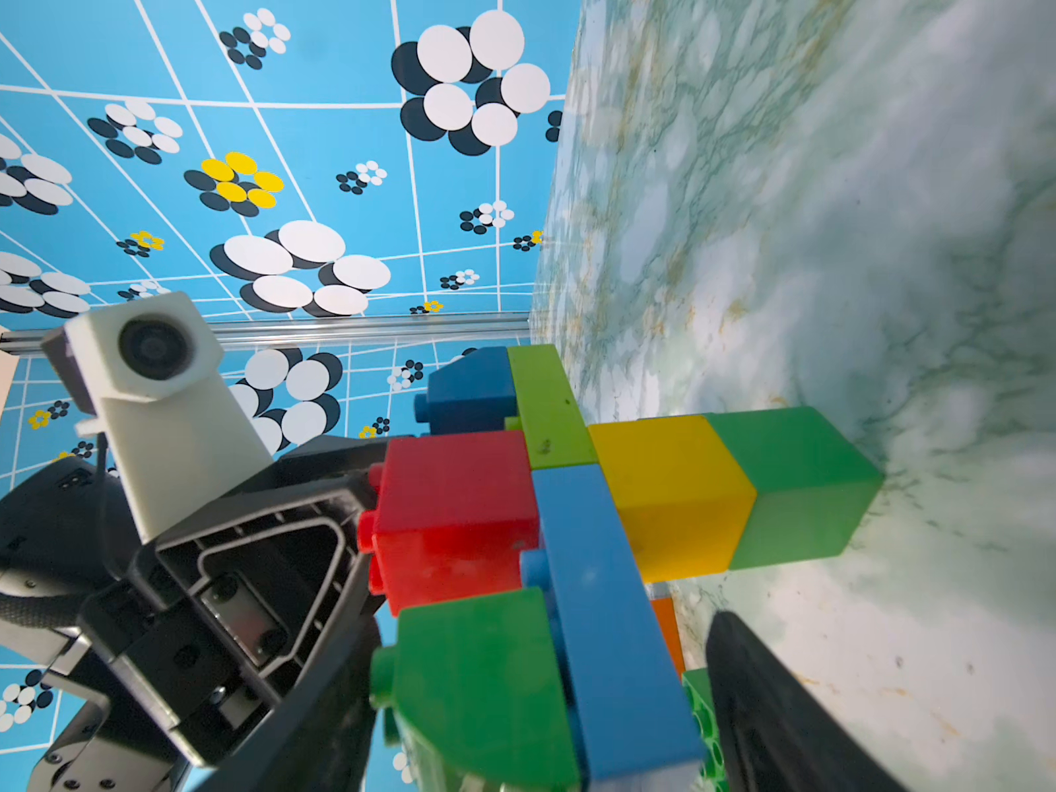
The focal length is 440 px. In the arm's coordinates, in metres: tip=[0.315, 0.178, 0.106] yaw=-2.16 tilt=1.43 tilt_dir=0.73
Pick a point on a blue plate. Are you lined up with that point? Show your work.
Blue plate: pixel (600, 603)
Where the gripper would land if it went straight down: (920, 598)
Offset right in the image ~ 0.009 m, ignoring height (the point only appears left of the landing spot because of the viewpoint)
Offset up in the image ~ 0.014 m
Image right, in the arm's axes = (cos(yaw), sin(yaw)) = (cos(-2.16), sin(-2.16)) = (-0.556, -0.831)
Image up, in the arm's axes = (-sin(yaw), cos(yaw)) = (0.831, -0.556)
Move = offset right * image right + offset up * image up = 0.009 * (-0.556, -0.831) + 0.014 * (0.831, -0.556) = (0.007, -0.015) m
New position = tip + move = (0.315, 0.178) + (0.007, -0.015) = (0.322, 0.163) m
Distance to move = sqrt(0.007**2 + (-0.015)**2) = 0.017 m
Lined up (within 0.02 m)? 0.017 < 0.02, so yes
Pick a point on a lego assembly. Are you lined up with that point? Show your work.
Lego assembly: pixel (669, 495)
Where the gripper would land if it went straight down: (920, 598)
Offset right in the image ~ -0.016 m
Offset up in the image ~ 0.022 m
Image right, in the arm's axes = (cos(yaw), sin(yaw)) = (cos(-2.16), sin(-2.16)) = (-0.556, -0.831)
Image up, in the arm's axes = (-sin(yaw), cos(yaw)) = (0.831, -0.556)
Move = offset right * image right + offset up * image up = -0.016 * (-0.556, -0.831) + 0.022 * (0.831, -0.556) = (0.027, 0.001) m
New position = tip + move = (0.315, 0.178) + (0.027, 0.001) = (0.342, 0.179) m
Distance to move = sqrt(0.027**2 + 0.001**2) = 0.027 m
Lined up (within 0.02 m)? 0.027 >= 0.02, so no
